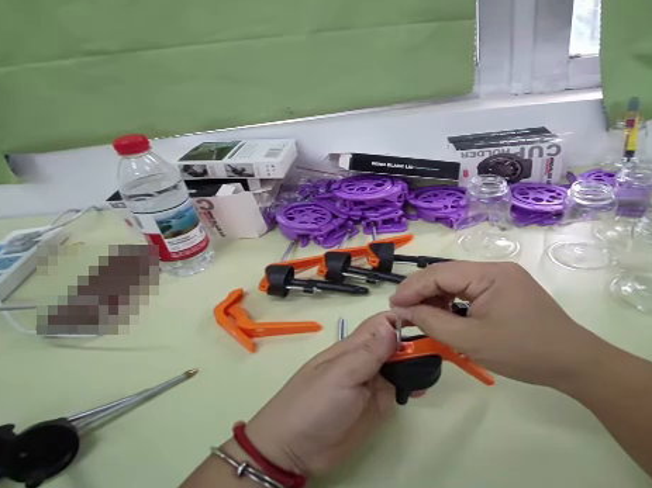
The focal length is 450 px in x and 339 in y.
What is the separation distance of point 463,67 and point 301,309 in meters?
0.491

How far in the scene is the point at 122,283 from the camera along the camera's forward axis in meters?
0.588

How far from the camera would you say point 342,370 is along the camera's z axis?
0.307m

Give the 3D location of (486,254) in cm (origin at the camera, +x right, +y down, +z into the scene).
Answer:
(18.3, 1.6, 51.7)

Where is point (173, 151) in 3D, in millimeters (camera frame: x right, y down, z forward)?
(-217, -175, 640)

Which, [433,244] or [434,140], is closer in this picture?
[433,244]

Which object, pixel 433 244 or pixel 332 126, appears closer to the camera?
pixel 433 244

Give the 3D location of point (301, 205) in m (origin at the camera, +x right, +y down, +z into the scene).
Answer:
(-0.034, -0.072, 0.633)

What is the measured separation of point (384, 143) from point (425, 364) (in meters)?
0.421

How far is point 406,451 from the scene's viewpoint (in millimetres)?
353

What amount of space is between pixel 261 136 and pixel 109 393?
0.424 m

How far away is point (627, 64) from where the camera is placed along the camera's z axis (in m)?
0.534

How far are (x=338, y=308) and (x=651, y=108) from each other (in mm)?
549

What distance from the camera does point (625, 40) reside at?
20.58 inches

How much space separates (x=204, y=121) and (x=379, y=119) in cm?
26.0

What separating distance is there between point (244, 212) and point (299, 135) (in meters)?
0.175

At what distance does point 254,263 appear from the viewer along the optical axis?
0.572 meters

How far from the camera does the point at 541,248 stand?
501 mm

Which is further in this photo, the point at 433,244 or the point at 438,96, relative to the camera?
the point at 438,96

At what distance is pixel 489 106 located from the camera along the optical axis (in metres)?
0.624

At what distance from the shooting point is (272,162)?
0.580 m
